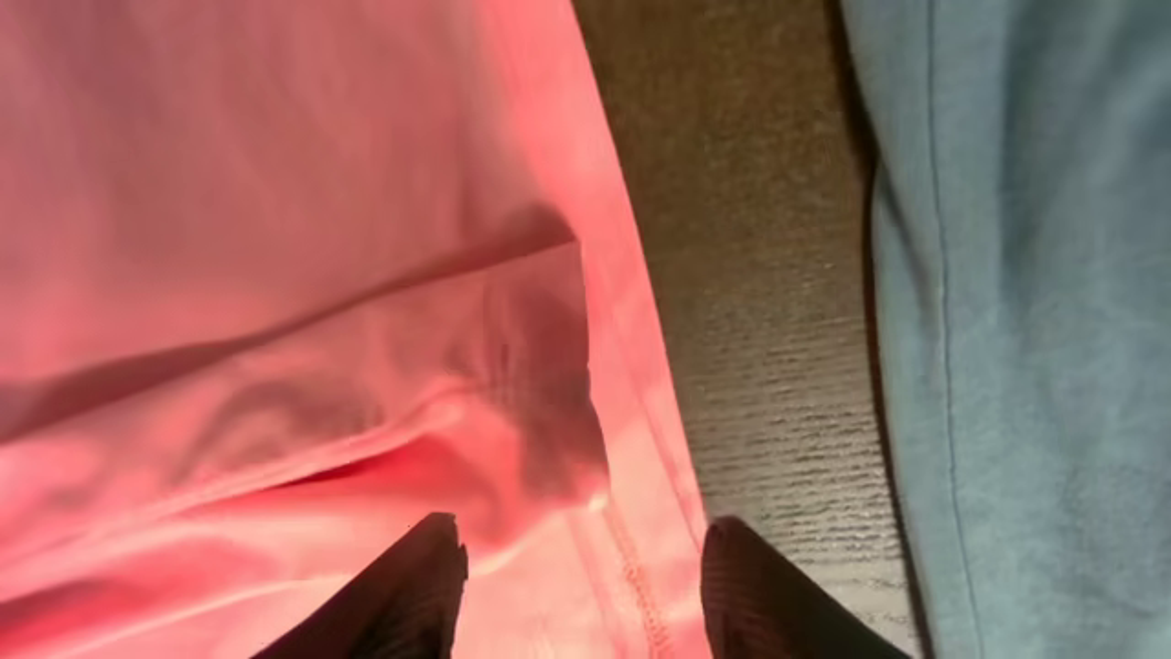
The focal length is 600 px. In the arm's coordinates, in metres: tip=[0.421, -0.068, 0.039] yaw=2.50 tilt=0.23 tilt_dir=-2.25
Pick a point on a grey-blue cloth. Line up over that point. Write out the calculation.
Grey-blue cloth: pixel (1018, 85)
Spot straight below the gripper: (578, 443)
Error right in the image: about 0.085 m
Error up in the image: about 0.077 m
Image right, in the arm's axes = (cos(yaw), sin(yaw)) = (cos(2.50), sin(2.50)) = (-0.801, 0.598)
Image up, in the arm's axes = (-sin(yaw), cos(yaw)) = (-0.598, -0.801)
Move = error right * image right + error up * image up = 0.085 * (-0.801, 0.598) + 0.077 * (-0.598, -0.801) = (-0.114, -0.011) m
New position = tip + move = (0.421, -0.068) + (-0.114, -0.011) = (0.307, -0.079) m
Distance to move = sqrt((-0.114)^2 + (-0.011)^2) = 0.115 m
Lined up to begin with (within 0.02 m)? 0.115 >= 0.02, so no
